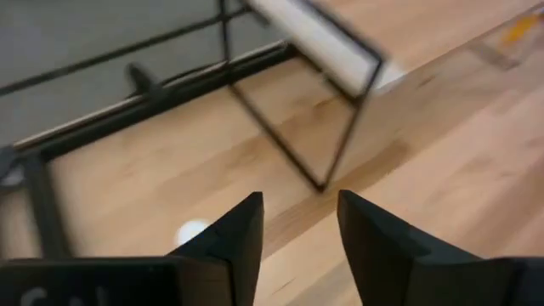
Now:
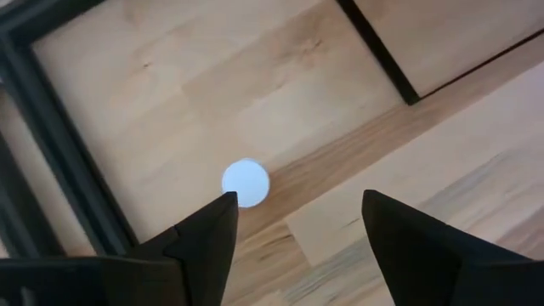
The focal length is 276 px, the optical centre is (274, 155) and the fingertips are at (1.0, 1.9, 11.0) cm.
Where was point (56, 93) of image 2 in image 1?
[58, 193]
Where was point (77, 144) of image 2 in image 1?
[64, 228]
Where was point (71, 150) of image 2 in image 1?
[59, 230]
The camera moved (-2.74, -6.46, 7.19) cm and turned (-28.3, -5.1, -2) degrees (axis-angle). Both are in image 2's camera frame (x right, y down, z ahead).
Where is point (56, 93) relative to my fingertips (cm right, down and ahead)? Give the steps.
Match in image 1: (58, 193)
Lens distortion: small
Without the rotation = (58, 193) rotated by (28.3, 5.1, 2) degrees = (85, 47)
Disparity in y = 47 - 93 = -46 px
Pixels from centre = 47 - 155 = -108 px
Depth = (focal length * move down - pixels from centre * move ahead) / disparity = (276 * (-6.46) - (-108) * 7.19) / (-46) = (-1782.96 - (-776.52)) / (-46) = -1006.44 / (-46) = 21.9 cm
Right of the camera: about -17.6 cm
Down from the camera: about -5.0 cm
From the fingertips = (right, down, depth) - fingertips = (-17.6, -5.0, 21.9) - (1.0, 1.9, 11.0) = (-18.6, -6.9, 10.9) cm
Between the fingers? no
